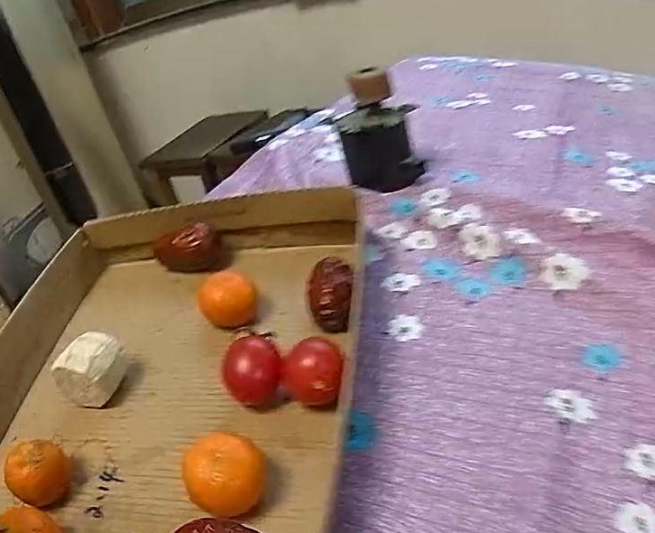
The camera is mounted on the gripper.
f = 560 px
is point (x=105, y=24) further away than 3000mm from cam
No

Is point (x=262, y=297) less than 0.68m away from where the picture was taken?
Yes

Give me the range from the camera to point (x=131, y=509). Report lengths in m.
It's about 0.212m away.

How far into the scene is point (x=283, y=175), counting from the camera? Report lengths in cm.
Looks like 45.8cm.

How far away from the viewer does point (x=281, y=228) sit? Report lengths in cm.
Roughly 36.9cm from the viewpoint.

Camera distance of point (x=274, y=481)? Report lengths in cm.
About 21.8cm.

